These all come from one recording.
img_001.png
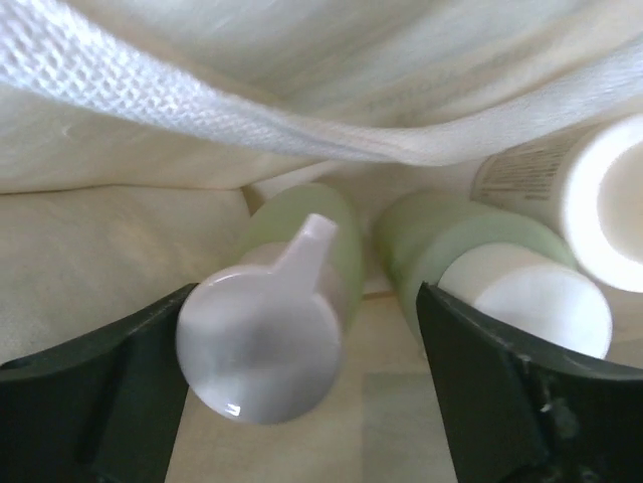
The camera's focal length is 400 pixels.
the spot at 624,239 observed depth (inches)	4.8
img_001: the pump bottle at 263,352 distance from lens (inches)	3.9
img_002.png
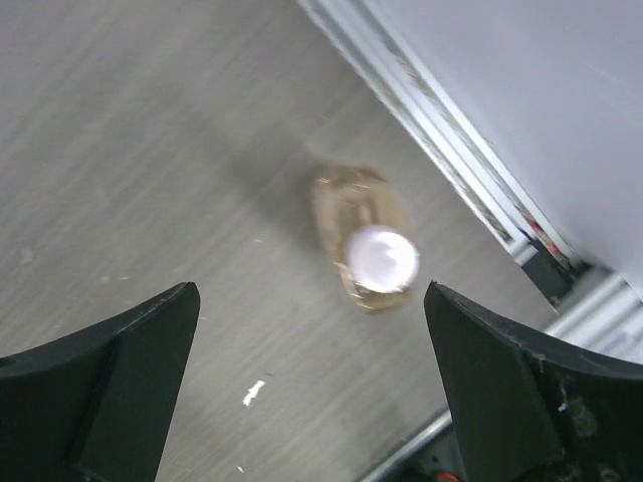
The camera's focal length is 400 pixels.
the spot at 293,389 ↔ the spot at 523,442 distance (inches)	13.4
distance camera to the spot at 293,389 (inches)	15.6
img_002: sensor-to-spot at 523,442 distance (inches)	3.1
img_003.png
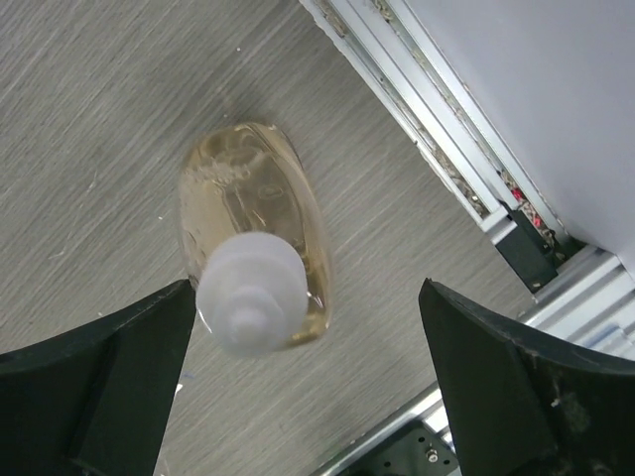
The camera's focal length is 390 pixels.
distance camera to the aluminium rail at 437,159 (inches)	11.7
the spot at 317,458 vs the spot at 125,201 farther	spot at 317,458
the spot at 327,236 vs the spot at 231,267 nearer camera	spot at 231,267
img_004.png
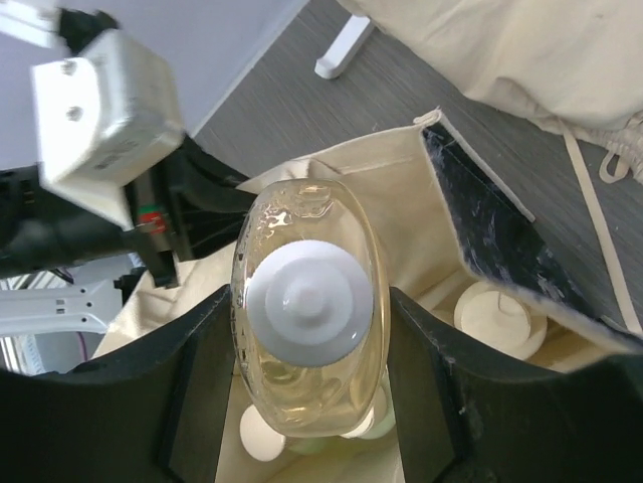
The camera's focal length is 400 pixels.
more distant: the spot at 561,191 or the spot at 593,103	spot at 561,191
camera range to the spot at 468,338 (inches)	3.7
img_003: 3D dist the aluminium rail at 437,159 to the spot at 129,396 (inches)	10.4
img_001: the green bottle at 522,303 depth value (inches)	4.3
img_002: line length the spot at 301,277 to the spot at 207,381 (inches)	5.6
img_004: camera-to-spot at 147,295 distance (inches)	11.1
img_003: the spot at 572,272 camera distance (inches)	12.9
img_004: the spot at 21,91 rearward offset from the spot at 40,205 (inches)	13.2
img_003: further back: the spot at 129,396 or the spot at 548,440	spot at 129,396
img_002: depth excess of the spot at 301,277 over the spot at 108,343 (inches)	11.1
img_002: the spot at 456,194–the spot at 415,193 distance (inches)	1.5
